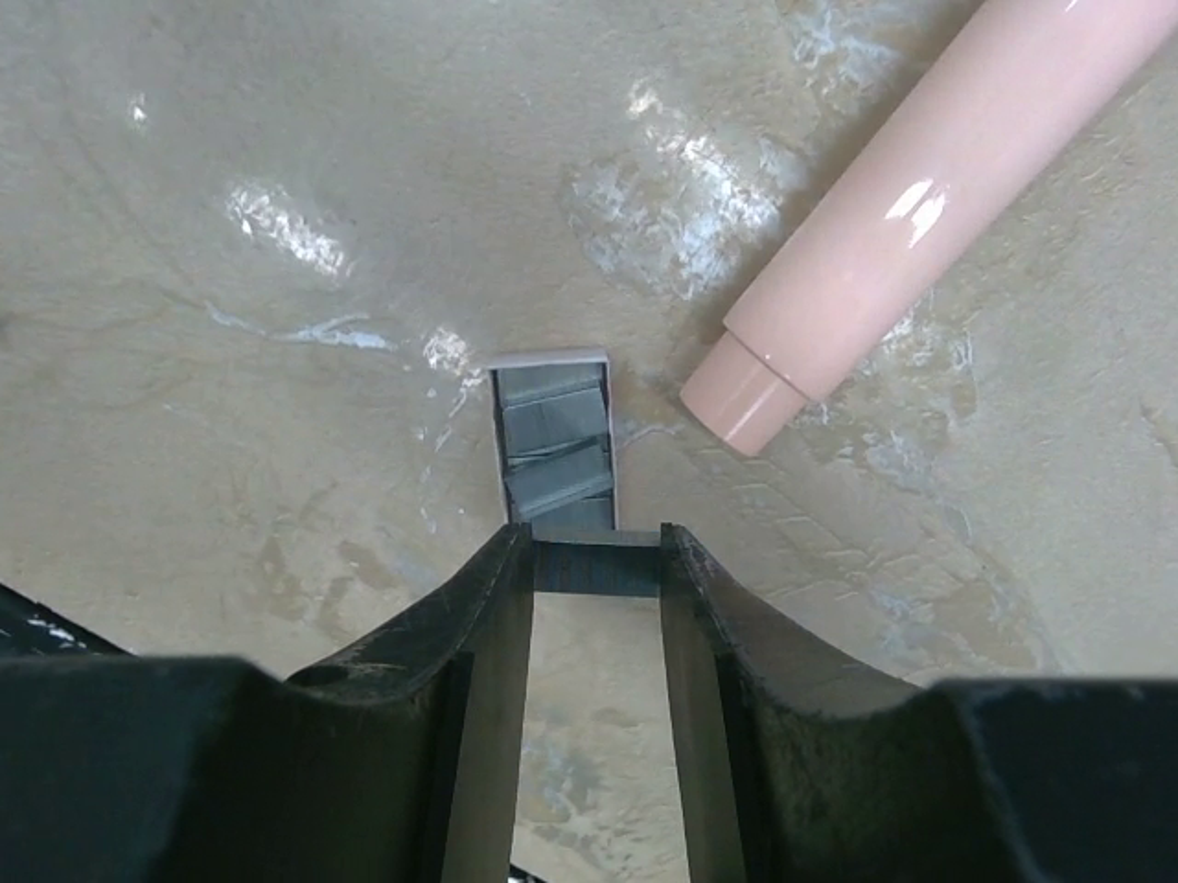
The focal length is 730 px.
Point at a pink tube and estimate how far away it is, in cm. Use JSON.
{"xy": [1027, 72], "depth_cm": 14.4}
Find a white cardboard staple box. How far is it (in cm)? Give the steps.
Pixel: (554, 418)
Endpoints: (497, 445), (611, 438)
Apparent span = √((611 − 497)² + (445 − 438)²) = 114 px
True span ≈ 3.0 cm
Depth = focal length × true span ÷ apparent span = 730 × 3.0 ÷ 114 = 19.2 cm
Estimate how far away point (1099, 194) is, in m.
0.180
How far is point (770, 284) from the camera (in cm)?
16.4
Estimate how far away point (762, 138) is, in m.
0.173
